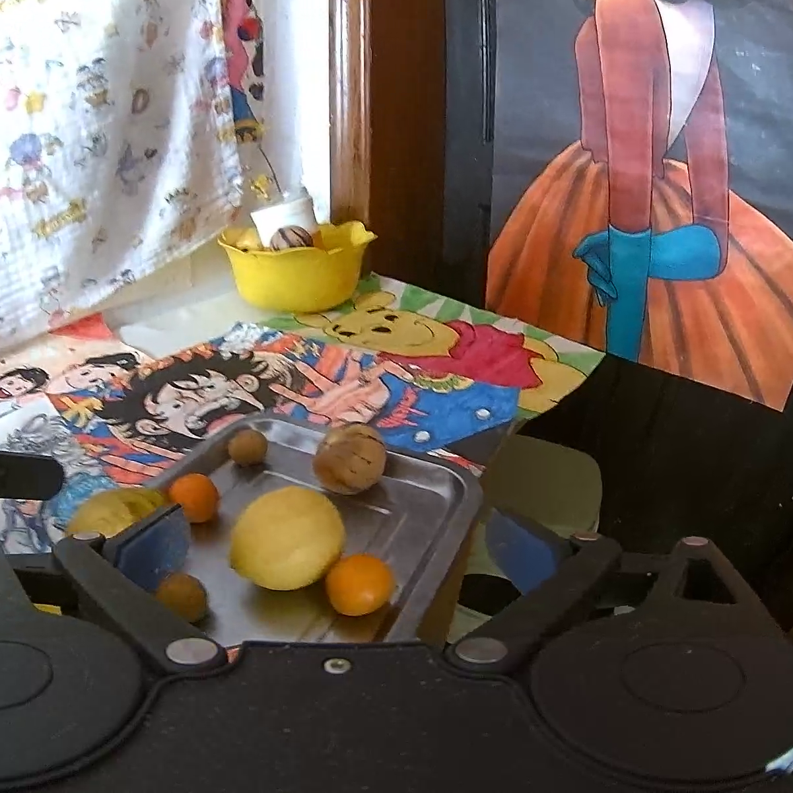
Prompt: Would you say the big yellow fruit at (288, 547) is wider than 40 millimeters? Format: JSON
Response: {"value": true}

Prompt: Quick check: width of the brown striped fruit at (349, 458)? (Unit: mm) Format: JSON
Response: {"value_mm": 47}

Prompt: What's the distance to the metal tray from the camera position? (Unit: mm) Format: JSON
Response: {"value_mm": 328}

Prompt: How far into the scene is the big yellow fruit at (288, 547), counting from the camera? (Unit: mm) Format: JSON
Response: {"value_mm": 236}

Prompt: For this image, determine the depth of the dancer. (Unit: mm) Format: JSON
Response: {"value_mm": 574}

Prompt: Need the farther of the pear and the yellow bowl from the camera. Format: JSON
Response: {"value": "yellow bowl"}

